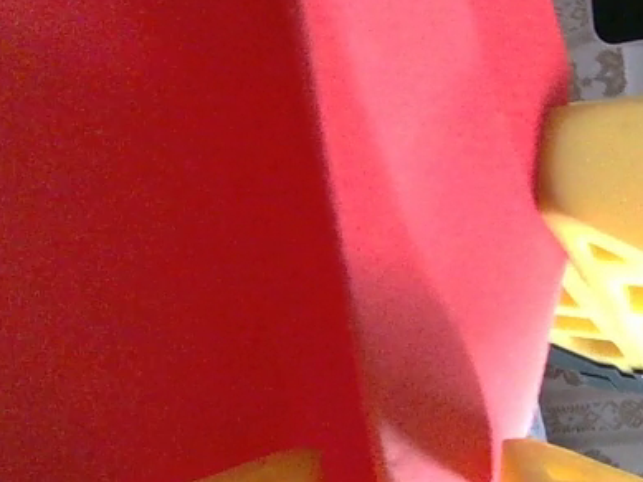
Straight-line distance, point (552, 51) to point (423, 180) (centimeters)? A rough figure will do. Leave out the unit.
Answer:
3
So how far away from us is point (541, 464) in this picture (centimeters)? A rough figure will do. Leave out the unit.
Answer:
8
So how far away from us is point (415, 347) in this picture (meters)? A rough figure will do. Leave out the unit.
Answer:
0.08
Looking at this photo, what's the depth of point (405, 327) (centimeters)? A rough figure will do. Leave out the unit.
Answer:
8
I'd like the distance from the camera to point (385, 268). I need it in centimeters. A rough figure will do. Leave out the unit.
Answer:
7
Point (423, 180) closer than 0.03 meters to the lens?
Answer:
No.
